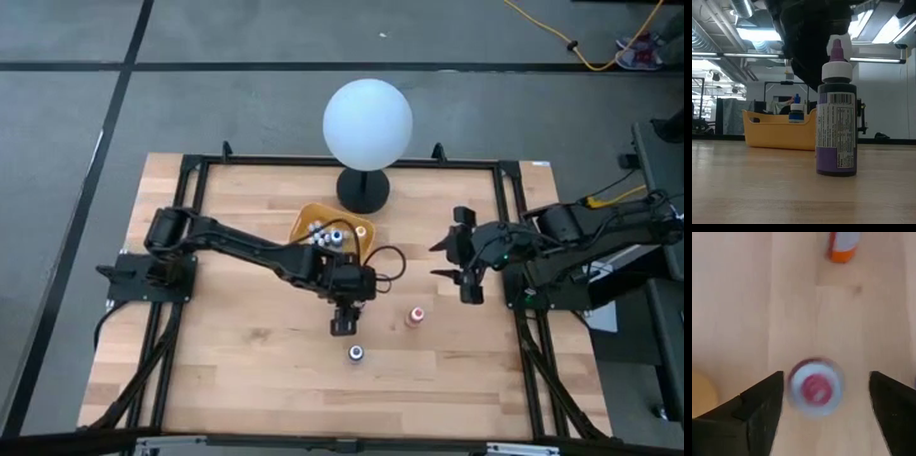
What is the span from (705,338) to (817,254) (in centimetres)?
14.3

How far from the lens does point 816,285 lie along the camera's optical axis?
208mm

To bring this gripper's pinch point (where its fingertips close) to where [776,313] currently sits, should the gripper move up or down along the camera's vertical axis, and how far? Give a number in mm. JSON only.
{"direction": "up", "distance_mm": 51}

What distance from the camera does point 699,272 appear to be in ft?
0.686

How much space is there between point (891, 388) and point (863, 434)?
0.128 metres

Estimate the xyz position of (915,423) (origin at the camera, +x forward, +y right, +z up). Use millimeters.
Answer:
(62, 35, -25)

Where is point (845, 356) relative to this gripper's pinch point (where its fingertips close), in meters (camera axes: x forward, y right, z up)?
(0.090, 0.030, 0.008)

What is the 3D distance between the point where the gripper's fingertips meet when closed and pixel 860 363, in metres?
0.099

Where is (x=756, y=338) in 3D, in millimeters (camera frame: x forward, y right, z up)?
(201, -47, 6)

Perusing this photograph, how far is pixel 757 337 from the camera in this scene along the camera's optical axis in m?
0.201

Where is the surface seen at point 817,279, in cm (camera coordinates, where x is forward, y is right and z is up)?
(20.9, 1.4, 6.7)

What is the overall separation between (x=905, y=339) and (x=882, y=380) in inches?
5.15

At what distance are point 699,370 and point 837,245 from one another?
177 millimetres

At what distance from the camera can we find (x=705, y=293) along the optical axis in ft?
0.677

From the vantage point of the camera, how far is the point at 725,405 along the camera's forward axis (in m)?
0.066

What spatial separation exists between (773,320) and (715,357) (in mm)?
68

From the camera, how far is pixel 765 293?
0.207 meters

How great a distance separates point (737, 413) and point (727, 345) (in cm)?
15.1

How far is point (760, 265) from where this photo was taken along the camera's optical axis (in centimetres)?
21.1

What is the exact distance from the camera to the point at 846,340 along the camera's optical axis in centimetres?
20.1

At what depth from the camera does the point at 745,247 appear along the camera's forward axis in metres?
0.213

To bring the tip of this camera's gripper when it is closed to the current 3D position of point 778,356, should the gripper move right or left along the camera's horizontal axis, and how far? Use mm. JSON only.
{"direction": "left", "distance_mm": 36}
